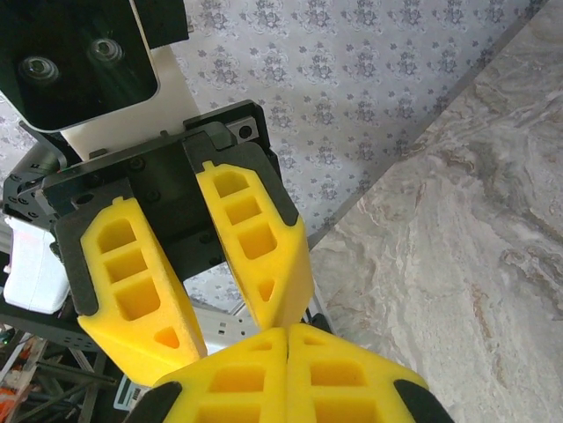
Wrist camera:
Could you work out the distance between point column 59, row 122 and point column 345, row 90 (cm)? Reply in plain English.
The real-world distance between point column 59, row 122 and point column 345, row 90 is approximately 61.4 cm.
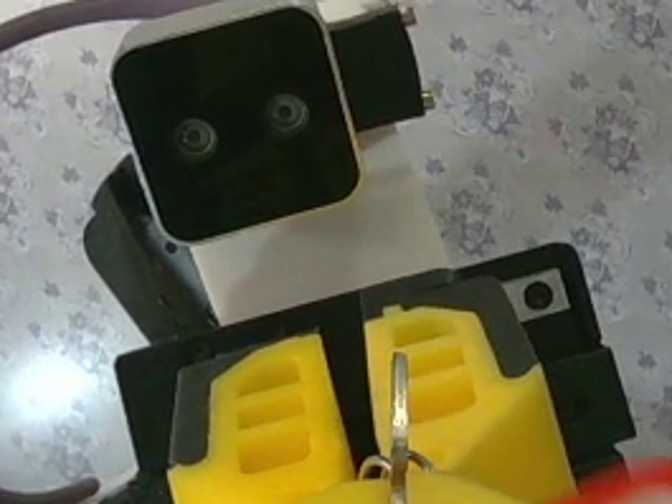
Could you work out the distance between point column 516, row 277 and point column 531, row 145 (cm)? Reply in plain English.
The real-world distance between point column 516, row 277 and point column 531, row 145 is approximately 48.9 cm.
